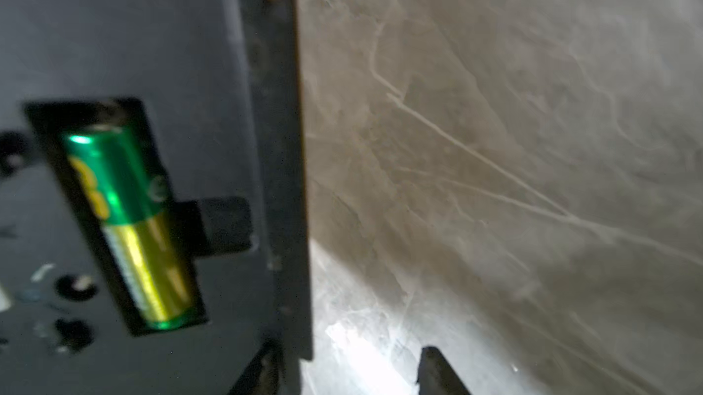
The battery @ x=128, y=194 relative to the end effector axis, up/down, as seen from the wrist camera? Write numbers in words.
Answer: Fifty-eight millimetres up.
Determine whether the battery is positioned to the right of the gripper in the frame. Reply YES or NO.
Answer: NO.
